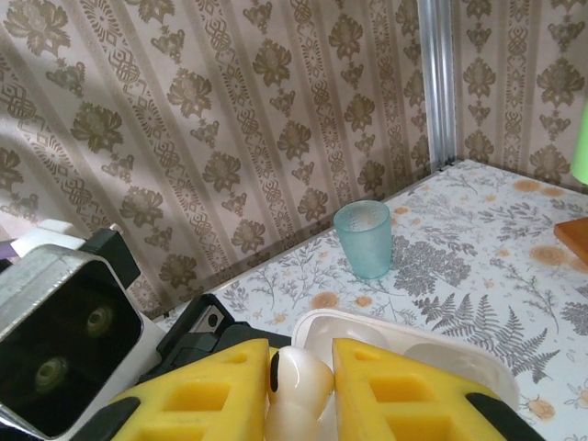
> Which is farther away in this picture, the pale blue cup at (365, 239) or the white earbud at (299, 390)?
pale blue cup
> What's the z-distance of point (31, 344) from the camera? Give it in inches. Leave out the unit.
3.5
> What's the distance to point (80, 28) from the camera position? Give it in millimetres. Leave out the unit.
460
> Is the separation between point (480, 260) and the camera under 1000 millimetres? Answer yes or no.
yes
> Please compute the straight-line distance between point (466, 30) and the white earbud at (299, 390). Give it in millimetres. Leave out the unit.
738
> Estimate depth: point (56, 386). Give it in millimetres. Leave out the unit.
95
